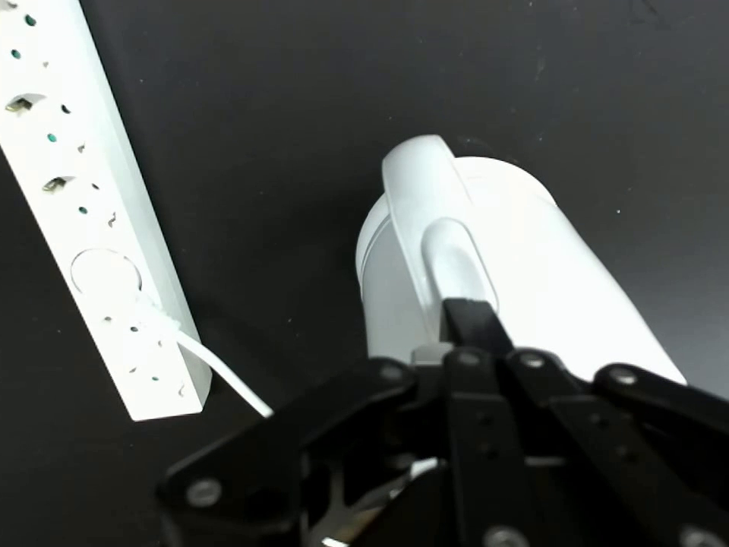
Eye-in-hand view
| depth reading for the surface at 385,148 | 328 mm |
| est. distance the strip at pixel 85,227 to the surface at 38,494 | 281 mm |
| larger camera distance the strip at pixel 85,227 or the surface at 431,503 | The strip at pixel 85,227 |
